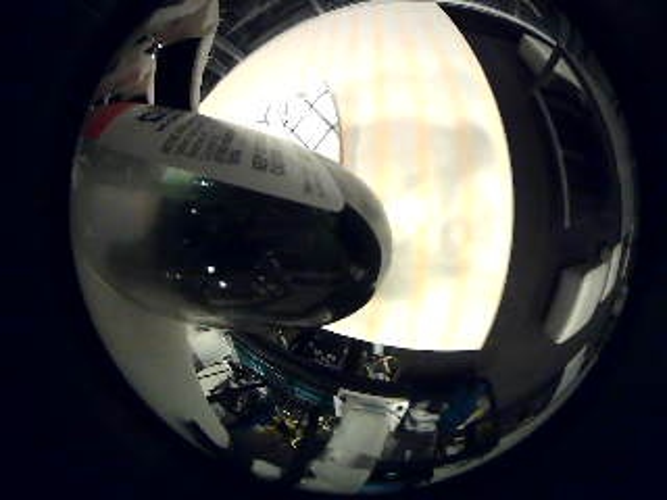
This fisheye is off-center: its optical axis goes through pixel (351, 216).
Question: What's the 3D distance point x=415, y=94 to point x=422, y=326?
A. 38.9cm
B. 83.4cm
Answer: A. 38.9cm

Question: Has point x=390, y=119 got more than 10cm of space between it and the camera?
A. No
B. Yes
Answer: B. Yes

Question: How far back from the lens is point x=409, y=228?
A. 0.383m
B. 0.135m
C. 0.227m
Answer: C. 0.227m

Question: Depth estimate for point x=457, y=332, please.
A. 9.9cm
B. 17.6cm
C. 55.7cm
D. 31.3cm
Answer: B. 17.6cm

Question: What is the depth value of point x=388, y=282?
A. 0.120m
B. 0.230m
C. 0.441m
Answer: B. 0.230m

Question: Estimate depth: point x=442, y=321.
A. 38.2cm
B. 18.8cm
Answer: B. 18.8cm

